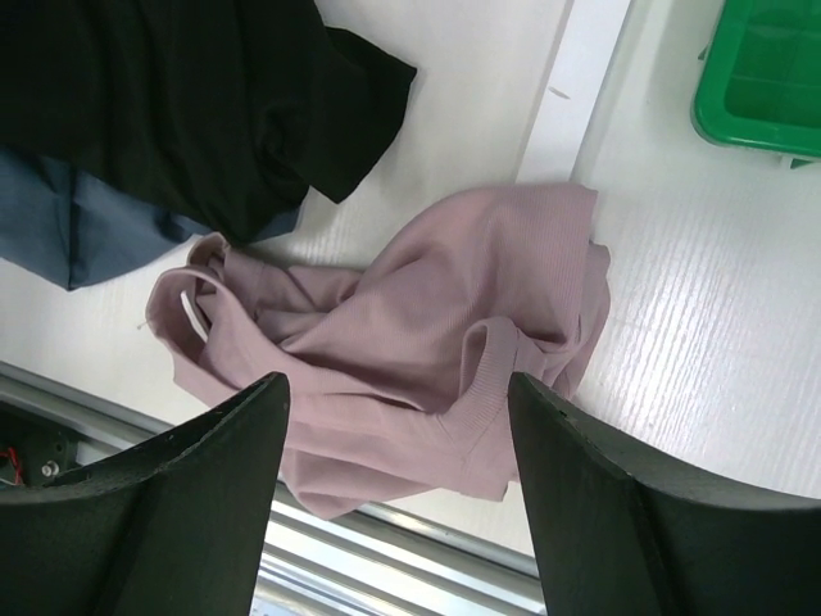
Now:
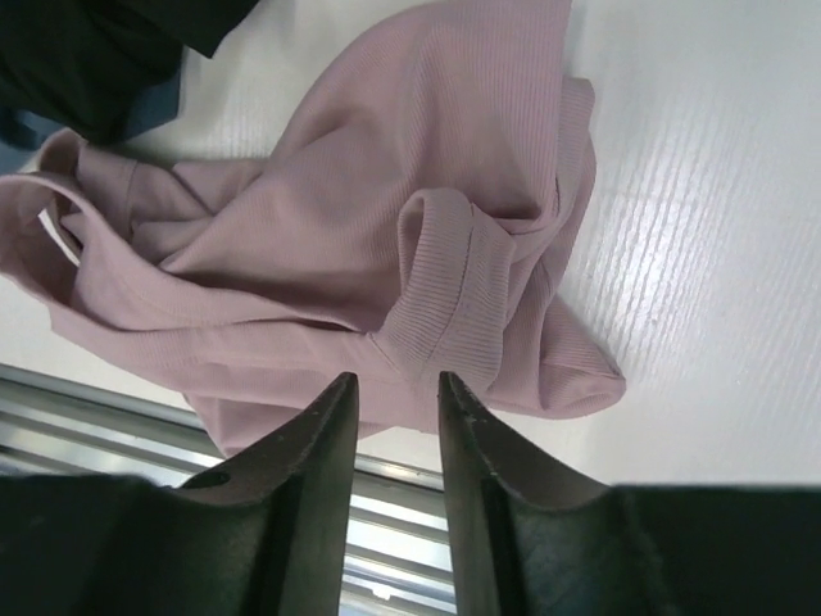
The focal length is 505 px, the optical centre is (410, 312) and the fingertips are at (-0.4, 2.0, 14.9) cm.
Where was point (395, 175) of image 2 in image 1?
[462, 299]
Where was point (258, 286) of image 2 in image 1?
[350, 368]
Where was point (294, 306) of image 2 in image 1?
[376, 386]
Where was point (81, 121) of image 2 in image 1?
[235, 235]
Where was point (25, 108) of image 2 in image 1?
[184, 214]
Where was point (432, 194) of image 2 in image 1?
[492, 323]
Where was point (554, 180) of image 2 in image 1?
[578, 318]
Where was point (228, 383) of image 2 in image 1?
[309, 438]
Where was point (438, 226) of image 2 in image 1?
[495, 346]
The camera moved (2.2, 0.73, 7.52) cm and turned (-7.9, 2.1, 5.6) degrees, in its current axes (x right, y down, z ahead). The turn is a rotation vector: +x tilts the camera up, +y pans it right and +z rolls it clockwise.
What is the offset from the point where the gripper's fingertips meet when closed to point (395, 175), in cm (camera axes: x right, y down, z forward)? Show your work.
Same point in image 1: (462, 299)
Lens distortion: small
Corrected for the turn = (462, 299) rotated by (7.9, -2.1, -5.6) degrees = (439, 225)
Disparity in y = 225 - 175 = 50 px
Pixels from centre = 225 - 312 = -87 px
Depth = (focal length * move down - pixels from centre * move ahead) / disparity = (505 * 0.73 - (-87) * 7.52) / 50 = (368.65 - (-654.24)) / 50 = 1022.89 / 50 = 20.5 cm
Right of the camera = (x - centre x) * depth / focal length = (395 - 410) * 20.5 / 505 = -0.6 cm
Down from the camera = (y - centre y) * depth / focal length = (175 - 312) * 20.5 / 505 = -5.6 cm
Offset = (right, down, depth) - fingertips = (-0.6, -5.6, 20.5) - (-0.4, 2.0, 14.9) = (-0.2, -7.6, 5.6) cm
If I closed now, would that point be between the fingertips? no
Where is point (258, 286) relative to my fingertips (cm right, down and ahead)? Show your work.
Same point in image 1: (350, 368)
Lens distortion: small
Corrected for the turn = (350, 368) rotated by (7.9, -2.1, -5.6) degrees = (334, 305)
Disparity in x = 334 - 258 = 76 px
Pixels from centre = 334 - 410 = -76 px
Depth = (focal length * move right - pixels from centre * move ahead) / disparity = (505 * 2.2 - (-76) * 7.52) / 76 = (1111 - (-571.52)) / 76 = 1682.52 / 76 = 22.1 cm
Right of the camera = (x - centre x) * depth / focal length = (258 - 410) * 22.1 / 505 = -6.7 cm
Down from the camera = (y - centre y) * depth / focal length = (286 - 312) * 22.1 / 505 = -1.1 cm
Offset = (right, down, depth) - fingertips = (-6.7, -1.1, 22.1) - (-0.4, 2.0, 14.9) = (-6.3, -3.1, 7.2) cm
If I closed now, would that point be between the fingertips? no
